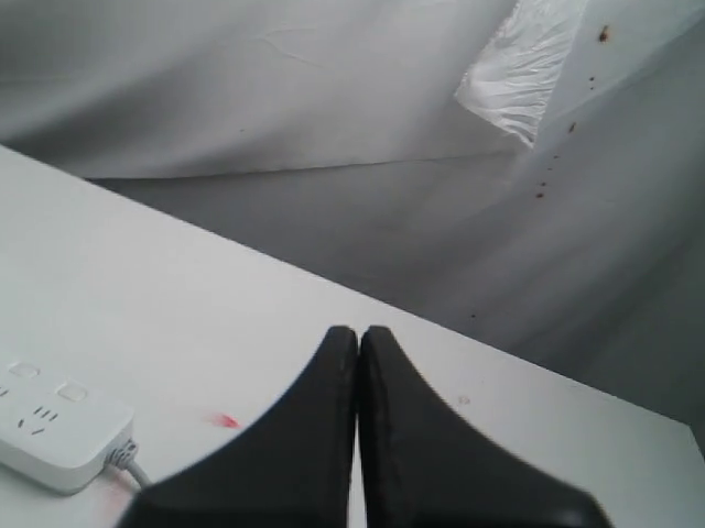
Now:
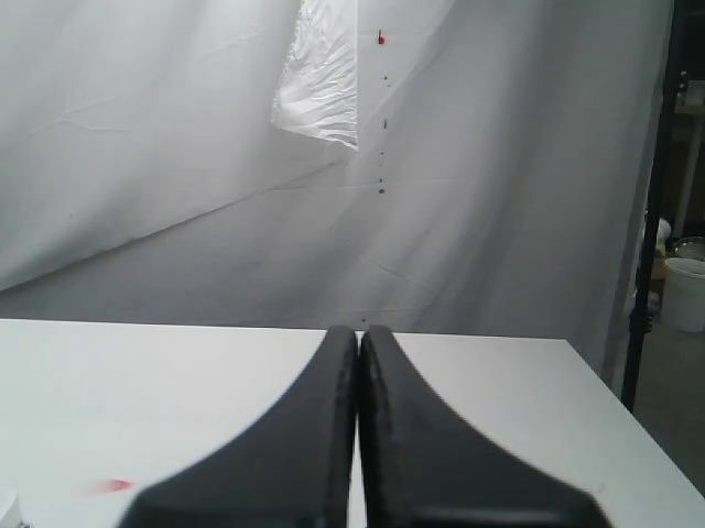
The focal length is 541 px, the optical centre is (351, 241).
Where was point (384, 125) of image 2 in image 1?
[571, 129]
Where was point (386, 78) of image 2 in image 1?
[592, 79]
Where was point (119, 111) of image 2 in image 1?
[311, 44]
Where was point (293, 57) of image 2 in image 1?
[502, 34]
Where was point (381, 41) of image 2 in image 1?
[603, 38]
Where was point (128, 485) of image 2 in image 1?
[235, 425]
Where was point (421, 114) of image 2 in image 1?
[617, 129]
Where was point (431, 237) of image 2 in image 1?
[578, 259]
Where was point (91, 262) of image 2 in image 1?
[245, 178]
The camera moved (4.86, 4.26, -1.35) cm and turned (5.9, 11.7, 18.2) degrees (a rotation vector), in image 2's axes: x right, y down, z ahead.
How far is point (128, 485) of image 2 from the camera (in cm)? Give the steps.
In image 1: (235, 425)
Lens distortion: small
With the camera's turn undone = (235, 425) rotated by (-5.9, -11.7, -18.2) degrees = (188, 551)
Parallax in y = 551 − 485 = 66 px
Pixels from centre = 551 − 241 = 310 px
Depth = (focal length × move down − pixels from centre × move ahead) ÷ parallax = (541 × 4.26 − 310 × (-1.35)) ÷ 66 = (2304.66 − (-418.5)) ÷ 66 = 2723.16 ÷ 66 = 41.3 cm
